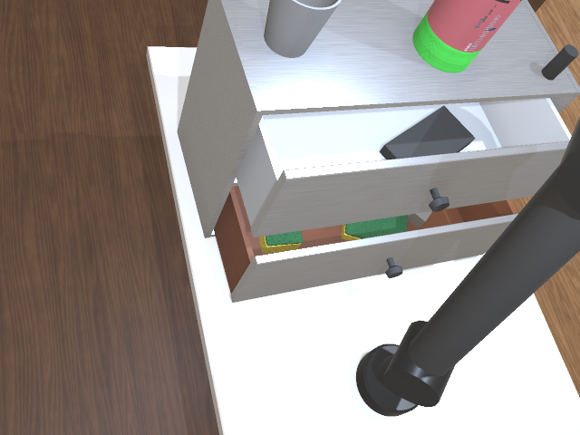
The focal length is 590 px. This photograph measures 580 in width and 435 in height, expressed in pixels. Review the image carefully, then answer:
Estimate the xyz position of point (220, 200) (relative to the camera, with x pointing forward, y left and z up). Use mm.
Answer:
(826, 98, 24)

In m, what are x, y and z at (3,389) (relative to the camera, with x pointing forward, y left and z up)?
(1.312, 0.642, -0.384)

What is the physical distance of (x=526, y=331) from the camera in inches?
40.75

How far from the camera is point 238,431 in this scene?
0.808 m

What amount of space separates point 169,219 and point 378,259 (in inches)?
34.22

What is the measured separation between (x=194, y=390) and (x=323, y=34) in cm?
99.3

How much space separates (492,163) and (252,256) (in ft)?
1.120

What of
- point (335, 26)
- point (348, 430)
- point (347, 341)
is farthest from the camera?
point (347, 341)

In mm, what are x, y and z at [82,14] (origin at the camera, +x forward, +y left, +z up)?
(1872, 664, 647)

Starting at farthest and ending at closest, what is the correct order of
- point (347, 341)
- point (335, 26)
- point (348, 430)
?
point (347, 341), point (348, 430), point (335, 26)

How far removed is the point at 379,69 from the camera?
2.449ft

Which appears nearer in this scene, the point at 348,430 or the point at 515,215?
the point at 348,430

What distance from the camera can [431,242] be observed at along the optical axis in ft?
2.963

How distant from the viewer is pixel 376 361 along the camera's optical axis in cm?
88.1

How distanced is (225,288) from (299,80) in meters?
0.358

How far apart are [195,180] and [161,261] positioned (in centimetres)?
68.1

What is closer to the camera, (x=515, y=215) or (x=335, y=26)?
(x=335, y=26)

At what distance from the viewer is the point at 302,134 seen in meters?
0.863

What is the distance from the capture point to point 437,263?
103.1 centimetres

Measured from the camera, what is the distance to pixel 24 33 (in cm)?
177.3

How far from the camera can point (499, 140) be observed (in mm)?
984

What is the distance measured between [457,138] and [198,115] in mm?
407

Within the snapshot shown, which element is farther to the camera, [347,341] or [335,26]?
[347,341]
